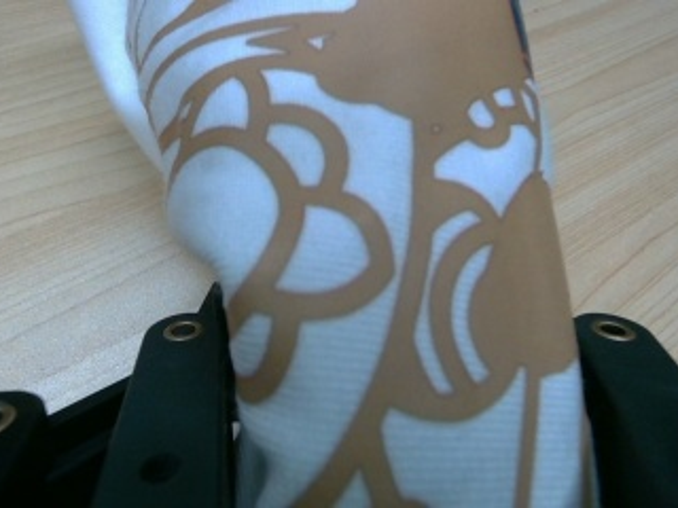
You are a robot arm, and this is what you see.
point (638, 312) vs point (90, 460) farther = point (638, 312)
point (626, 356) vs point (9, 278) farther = point (9, 278)
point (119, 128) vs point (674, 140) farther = point (674, 140)
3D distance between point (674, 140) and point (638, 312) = 3.7 inches
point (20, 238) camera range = 5.5 inches
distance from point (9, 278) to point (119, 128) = 2.5 inches
